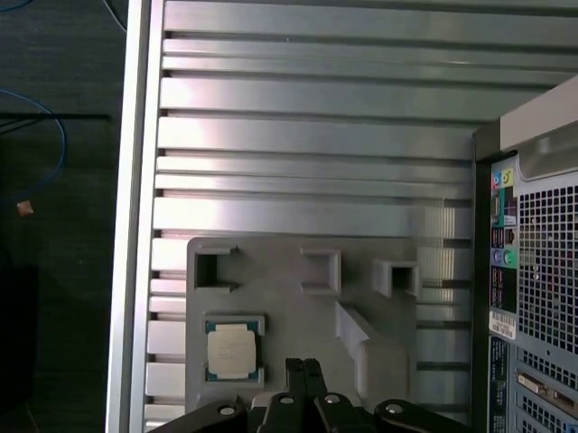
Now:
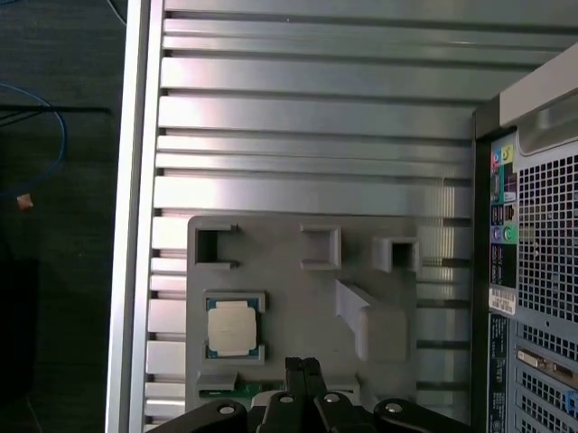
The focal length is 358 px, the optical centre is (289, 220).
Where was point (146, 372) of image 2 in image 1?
[146, 393]
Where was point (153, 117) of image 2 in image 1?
[152, 137]
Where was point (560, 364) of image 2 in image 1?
[561, 392]
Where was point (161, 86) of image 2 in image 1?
[160, 106]
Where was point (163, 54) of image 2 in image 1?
[162, 74]
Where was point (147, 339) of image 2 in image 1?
[147, 361]
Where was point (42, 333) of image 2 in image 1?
[42, 340]
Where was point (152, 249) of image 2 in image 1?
[151, 270]
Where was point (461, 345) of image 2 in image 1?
[461, 366]
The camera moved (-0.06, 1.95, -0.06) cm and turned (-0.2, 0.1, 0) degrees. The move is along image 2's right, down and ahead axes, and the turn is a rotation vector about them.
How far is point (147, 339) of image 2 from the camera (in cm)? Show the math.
Match in image 1: (147, 361)
Lens distortion: small
With the camera's turn undone = (147, 361) rotated by (0.2, -0.1, 0) degrees = (146, 360)
Disparity in y = 360 - 339 = 21 px
Pixels from centre = 360 - 220 = 140 px
Depth = (focal length * move down - pixels from centre * move ahead) / disparity = (358 * 1.95 - 140 * (-0.06)) / 21 = (698.1 - (-8.4)) / 21 = 706.5 / 21 = 33.6 cm
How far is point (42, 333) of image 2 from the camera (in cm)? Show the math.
Match in image 1: (42, 340)
Lens distortion: small
With the camera's turn undone = (42, 340) rotated by (0.2, -0.1, 0) degrees = (41, 339)
Disparity in y = 339 - 333 = 6 px, too small to triangulate
Depth: about 117.2 cm
